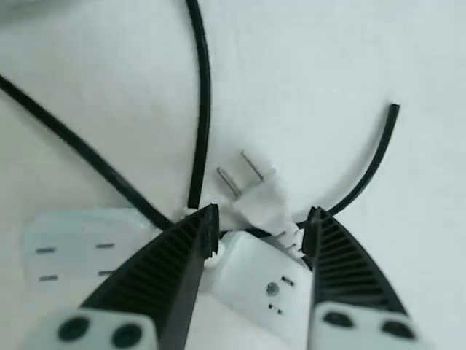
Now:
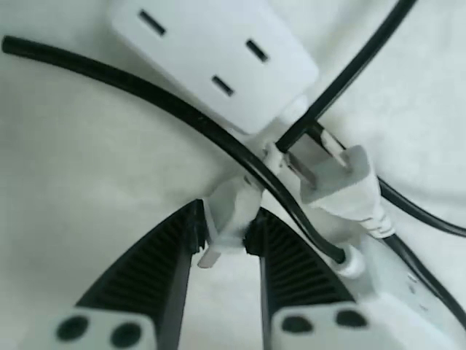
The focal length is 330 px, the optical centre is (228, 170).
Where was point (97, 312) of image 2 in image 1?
on the gripper
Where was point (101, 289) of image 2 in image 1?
on the gripper
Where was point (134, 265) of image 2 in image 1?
on the gripper
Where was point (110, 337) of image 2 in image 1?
on the gripper
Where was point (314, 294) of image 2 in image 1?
on the gripper
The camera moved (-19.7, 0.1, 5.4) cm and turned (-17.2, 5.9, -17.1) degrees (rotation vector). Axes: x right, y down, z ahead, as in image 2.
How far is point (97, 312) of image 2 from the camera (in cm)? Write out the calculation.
In image 1: it moves with the camera, so can't triangulate
Depth ≈ 7.6 cm
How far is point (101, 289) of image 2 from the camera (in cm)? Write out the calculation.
In image 1: it moves with the camera, so can't triangulate
Depth ≈ 8.6 cm
